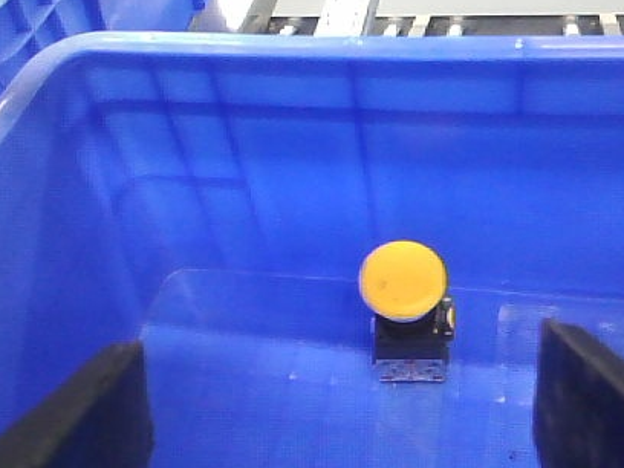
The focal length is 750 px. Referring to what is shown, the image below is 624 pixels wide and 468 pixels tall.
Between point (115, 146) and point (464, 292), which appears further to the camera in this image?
point (464, 292)

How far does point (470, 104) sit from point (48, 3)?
25.3cm

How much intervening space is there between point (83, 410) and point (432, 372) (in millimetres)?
299

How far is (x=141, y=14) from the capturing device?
1.739 feet

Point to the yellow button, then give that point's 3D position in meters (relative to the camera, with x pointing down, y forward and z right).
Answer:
(406,280), at (0.020, 0.330, 0.041)

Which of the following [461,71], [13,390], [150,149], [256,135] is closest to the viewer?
[461,71]

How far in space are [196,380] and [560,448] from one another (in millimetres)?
316

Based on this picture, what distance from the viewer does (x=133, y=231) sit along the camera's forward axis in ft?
1.34

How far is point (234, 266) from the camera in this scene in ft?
1.44

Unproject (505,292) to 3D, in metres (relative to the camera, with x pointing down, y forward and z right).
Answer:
(0.031, 0.405, 0.104)

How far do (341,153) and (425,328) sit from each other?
0.09 meters

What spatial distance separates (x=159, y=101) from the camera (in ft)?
1.15

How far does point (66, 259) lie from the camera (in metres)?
0.35

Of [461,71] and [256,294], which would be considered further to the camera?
[256,294]

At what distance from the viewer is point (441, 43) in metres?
0.30

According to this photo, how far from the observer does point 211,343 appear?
41.7cm

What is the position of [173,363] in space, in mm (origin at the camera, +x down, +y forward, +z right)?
(69, 413, -74)

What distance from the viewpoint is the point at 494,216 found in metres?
0.36

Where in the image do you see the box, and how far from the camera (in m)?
(453,55), 0.296 m
